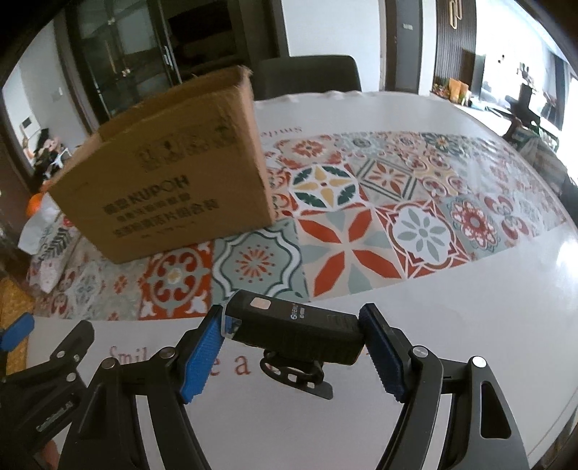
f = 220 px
**is pixel (137, 306) more distant from the lens than pixel (284, 175)**
Nope

**is pixel (286, 226) more distant from the lens than pixel (384, 265)**
Yep

**is pixel (288, 80) more distant from the lens than pixel (219, 234)**
Yep

**Depth estimate for pixel (279, 239), please. Use centimetres. Leave out the unit.**
22.8

